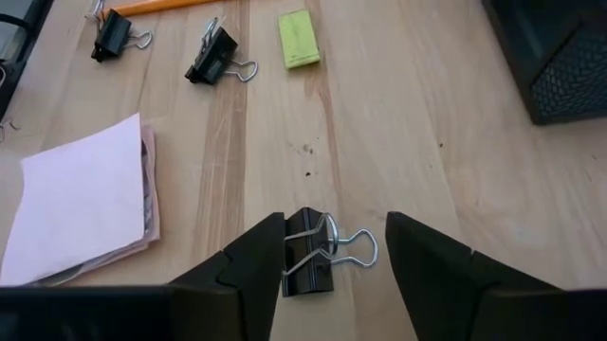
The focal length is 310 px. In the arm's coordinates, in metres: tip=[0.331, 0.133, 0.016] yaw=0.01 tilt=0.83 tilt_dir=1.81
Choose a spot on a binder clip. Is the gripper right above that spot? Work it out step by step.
Binder clip: pixel (311, 250)
Where the gripper would land: (345, 242)
Error right in the image ≈ -0.014 m
Error up in the image ≈ -0.004 m
Image right, in the arm's axes = (cos(yaw), sin(yaw)) = (cos(0.01), sin(0.01)) = (1.000, 0.010)
Image up, in the arm's axes = (-sin(yaw), cos(yaw)) = (-0.010, 1.000)
Move = error right × image right + error up × image up = -0.014 × (1.000, 0.010) + (-0.004) × (-0.010, 1.000) = (-0.014, -0.004) m
Goal = tip + move = (0.331, 0.133) + (-0.014, -0.004) = (0.317, 0.129) m
Distance to move = √((-0.014)² + (-0.004)²) = 0.015 m
Lined up (within 0.02 m)? 0.015 < 0.02, so yes
